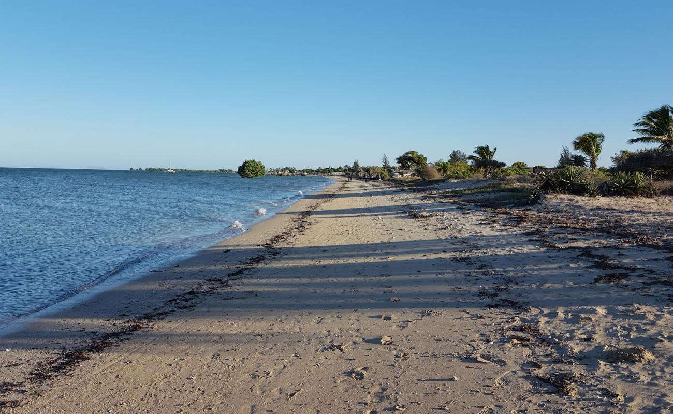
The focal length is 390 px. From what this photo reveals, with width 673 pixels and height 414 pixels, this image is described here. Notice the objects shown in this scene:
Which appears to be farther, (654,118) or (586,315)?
(654,118)

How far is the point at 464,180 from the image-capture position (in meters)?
42.2

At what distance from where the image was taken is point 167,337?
548 cm

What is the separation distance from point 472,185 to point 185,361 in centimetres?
3484

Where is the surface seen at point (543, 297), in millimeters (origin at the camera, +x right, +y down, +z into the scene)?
(3208, 1409, 6102)

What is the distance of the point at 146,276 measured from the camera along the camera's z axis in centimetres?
952

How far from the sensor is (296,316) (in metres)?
5.96

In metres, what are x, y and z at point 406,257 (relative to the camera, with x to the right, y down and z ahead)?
(1.71, 1.23, 9.60)

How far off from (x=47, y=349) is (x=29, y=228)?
1532cm

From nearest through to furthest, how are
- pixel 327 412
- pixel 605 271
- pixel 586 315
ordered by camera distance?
pixel 327 412 → pixel 586 315 → pixel 605 271

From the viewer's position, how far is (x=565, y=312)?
5441mm

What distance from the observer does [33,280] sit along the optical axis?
916 centimetres

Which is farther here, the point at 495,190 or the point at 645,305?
the point at 495,190

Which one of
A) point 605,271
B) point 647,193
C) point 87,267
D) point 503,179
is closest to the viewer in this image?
point 605,271

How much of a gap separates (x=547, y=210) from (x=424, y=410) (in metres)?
14.8

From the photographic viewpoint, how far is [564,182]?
1888cm

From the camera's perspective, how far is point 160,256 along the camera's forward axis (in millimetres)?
11953

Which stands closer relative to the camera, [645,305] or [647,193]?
[645,305]

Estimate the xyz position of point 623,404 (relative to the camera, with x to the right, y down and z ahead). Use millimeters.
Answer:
(2400, 1654, 3295)

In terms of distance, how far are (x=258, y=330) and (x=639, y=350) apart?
446 centimetres

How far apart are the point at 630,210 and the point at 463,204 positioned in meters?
8.77

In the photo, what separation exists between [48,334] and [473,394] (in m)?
6.00

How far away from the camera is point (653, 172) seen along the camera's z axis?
2172 centimetres
